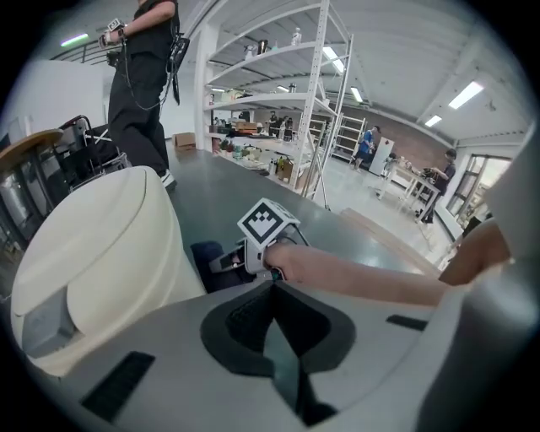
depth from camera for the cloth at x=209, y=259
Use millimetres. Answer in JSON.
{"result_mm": 247}
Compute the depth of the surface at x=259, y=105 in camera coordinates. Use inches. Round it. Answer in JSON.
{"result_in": 50}
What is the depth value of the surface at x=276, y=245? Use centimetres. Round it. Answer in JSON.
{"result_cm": 21}
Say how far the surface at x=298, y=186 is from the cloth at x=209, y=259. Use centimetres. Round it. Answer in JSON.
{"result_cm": 112}
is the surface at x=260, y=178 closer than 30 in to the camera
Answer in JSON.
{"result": false}
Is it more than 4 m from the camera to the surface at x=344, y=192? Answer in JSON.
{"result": false}
